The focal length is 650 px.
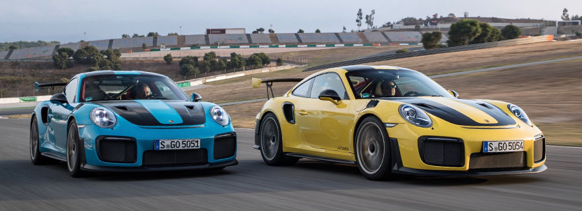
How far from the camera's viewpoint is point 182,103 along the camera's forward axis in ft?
25.8

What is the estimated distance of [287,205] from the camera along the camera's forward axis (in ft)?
17.0

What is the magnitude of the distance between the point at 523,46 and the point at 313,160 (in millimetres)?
41964

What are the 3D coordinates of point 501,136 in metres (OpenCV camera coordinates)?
(1.93, 0.28, 5.96)

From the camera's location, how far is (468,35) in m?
64.4

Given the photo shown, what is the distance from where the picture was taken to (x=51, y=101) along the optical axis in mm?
8164

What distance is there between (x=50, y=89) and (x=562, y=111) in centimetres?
5112

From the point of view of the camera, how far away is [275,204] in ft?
17.2

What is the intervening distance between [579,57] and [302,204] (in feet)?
101

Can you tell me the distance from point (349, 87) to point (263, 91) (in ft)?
102

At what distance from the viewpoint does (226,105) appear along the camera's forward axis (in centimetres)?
3066

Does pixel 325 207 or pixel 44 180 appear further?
pixel 44 180

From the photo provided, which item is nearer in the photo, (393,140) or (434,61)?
(393,140)

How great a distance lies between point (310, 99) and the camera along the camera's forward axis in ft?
26.3

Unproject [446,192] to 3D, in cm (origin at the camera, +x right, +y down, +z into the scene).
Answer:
(135, 76, 563)

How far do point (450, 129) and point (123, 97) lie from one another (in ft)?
14.0

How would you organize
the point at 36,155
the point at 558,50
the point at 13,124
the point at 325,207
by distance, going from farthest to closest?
the point at 558,50, the point at 13,124, the point at 36,155, the point at 325,207

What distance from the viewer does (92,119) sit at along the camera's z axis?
22.8ft

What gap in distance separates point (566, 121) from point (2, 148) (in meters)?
11.4

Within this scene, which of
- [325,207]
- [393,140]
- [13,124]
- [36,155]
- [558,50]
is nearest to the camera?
[325,207]

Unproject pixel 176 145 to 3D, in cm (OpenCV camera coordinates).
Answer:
(-122, 43, 692)

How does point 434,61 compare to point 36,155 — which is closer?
point 36,155

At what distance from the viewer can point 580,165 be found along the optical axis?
24.5 feet
